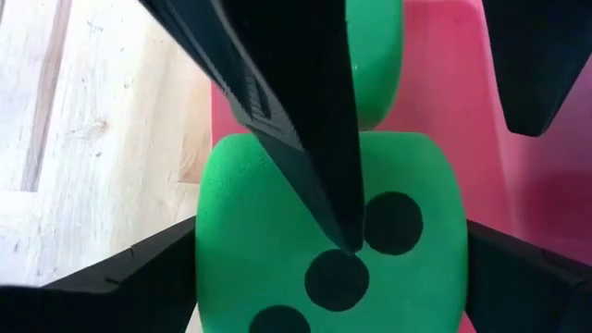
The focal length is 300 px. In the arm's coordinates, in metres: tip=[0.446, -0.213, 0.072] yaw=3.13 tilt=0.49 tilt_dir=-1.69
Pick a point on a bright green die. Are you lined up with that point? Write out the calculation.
Bright green die: at (278, 241)
Spot straight below the gripper: (326, 221)
Offset right in the picture ≈ -0.017 m
Offset up in the picture ≈ -0.003 m
Picture right, in the arm's axes = (cos(yaw), sin(yaw)) = (cos(3.13), sin(3.13)) = (-1.000, 0.012)
Picture up, in the arm's axes = (-sin(yaw), cos(yaw)) = (-0.012, -1.000)
Move = offset right * picture right + offset up * picture up = -0.017 * (-1.000, 0.012) + (-0.003) * (-0.012, -1.000) = (0.017, 0.003) m
Goal = tip + move = (0.446, -0.213) + (0.017, 0.003) = (0.463, -0.210) m
Length of the move = sqrt(0.017^2 + 0.003^2) = 0.017 m
Lined up (within 0.02 m)? 0.017 < 0.02, so yes
